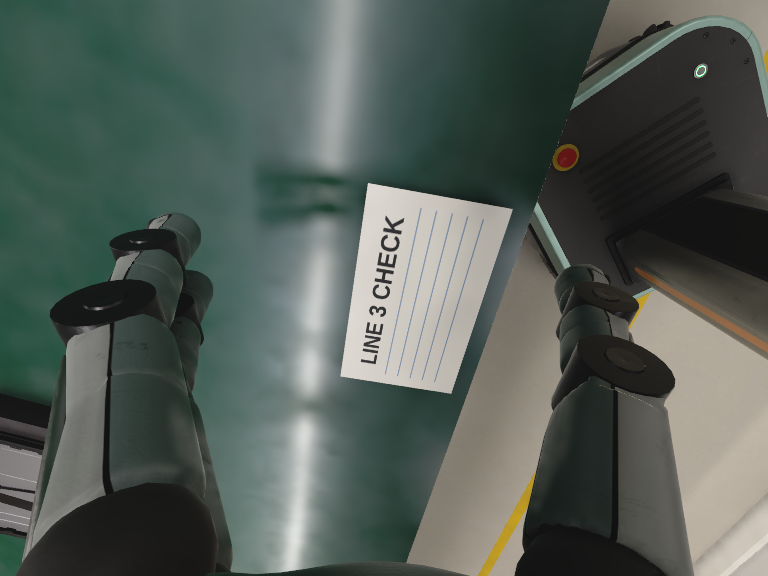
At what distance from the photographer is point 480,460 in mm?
1359

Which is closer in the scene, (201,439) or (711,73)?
(201,439)

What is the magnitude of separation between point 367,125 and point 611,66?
0.68m

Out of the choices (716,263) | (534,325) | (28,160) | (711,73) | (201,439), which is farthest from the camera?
(534,325)

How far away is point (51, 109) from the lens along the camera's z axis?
0.539 ft

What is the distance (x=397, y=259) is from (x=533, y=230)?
696 mm

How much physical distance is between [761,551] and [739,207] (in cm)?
174.7

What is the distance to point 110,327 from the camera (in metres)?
0.06

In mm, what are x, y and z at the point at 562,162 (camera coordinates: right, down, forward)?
(333, -234, 628)

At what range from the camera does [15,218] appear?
0.19 metres

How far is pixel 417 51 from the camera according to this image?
0.15 m

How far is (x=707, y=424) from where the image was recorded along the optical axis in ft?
4.05

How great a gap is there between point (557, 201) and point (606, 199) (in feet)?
0.31

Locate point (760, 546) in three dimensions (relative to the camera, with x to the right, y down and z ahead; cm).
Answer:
(154.2, 105.9, 137.7)

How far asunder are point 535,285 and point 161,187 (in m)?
1.02

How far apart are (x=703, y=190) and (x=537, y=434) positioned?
986 millimetres

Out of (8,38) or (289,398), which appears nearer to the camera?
(8,38)

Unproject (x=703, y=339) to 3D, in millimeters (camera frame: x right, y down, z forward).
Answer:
(1026, 165, 1080)

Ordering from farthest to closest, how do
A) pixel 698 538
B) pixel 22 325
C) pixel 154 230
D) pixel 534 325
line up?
pixel 698 538
pixel 534 325
pixel 22 325
pixel 154 230

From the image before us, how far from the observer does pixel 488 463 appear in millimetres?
1364

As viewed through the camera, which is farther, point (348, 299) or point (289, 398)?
point (289, 398)

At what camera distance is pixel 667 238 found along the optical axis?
0.60m

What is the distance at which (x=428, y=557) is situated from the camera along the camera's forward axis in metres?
1.67
